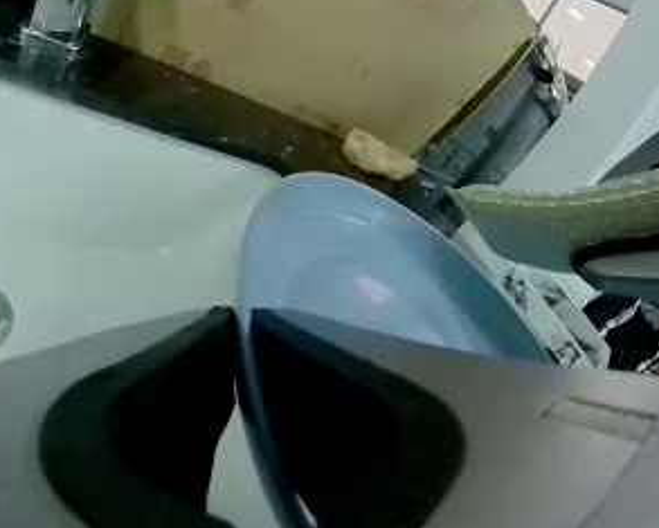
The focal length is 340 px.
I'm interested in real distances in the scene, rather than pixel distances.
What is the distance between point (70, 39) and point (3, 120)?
0.255ft

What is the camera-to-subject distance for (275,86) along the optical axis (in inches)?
13.32

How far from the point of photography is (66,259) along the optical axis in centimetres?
21.8

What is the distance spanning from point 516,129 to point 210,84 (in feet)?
4.78

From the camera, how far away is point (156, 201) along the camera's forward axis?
24.3 cm

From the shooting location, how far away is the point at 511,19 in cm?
38.5

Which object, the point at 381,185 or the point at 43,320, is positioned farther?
the point at 381,185

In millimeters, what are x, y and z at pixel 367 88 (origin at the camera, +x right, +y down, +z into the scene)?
(57, -215, 397)

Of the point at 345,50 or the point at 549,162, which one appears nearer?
the point at 345,50

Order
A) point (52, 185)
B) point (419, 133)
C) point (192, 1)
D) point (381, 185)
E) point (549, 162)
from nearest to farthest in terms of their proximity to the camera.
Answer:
1. point (52, 185)
2. point (192, 1)
3. point (381, 185)
4. point (419, 133)
5. point (549, 162)

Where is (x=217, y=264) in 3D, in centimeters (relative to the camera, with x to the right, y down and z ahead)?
(-9.6, 0.3, 29.2)

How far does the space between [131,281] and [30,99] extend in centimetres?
16.2

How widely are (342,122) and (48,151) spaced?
1.179ft

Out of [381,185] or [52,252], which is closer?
[52,252]

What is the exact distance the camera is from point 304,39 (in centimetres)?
29.9

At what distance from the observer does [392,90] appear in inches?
16.47

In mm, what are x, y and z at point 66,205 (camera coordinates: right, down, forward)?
(-195, -32, 206)

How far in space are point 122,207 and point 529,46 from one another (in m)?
0.61

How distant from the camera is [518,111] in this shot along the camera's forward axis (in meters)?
1.23

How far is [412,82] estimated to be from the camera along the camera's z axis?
0.42 m

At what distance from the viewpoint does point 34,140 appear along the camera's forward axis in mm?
163

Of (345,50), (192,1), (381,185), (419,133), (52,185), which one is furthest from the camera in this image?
(419,133)
